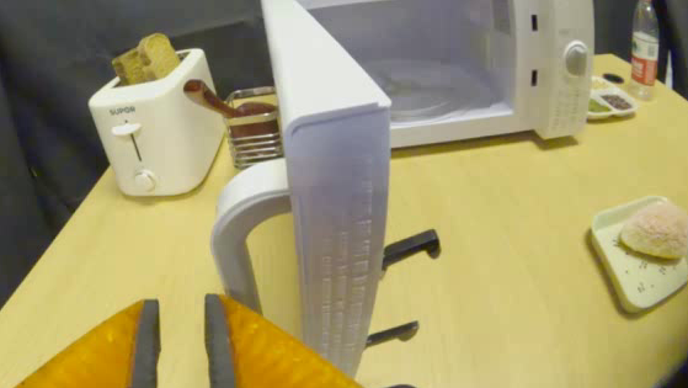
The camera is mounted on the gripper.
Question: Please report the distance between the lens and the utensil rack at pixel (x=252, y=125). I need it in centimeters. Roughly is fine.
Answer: The utensil rack at pixel (x=252, y=125) sits about 50 cm away.

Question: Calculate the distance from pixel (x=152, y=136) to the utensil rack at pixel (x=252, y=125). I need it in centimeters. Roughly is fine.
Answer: About 13 cm, straight-line.

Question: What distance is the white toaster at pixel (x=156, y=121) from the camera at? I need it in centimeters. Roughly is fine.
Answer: Depth: 43 cm.

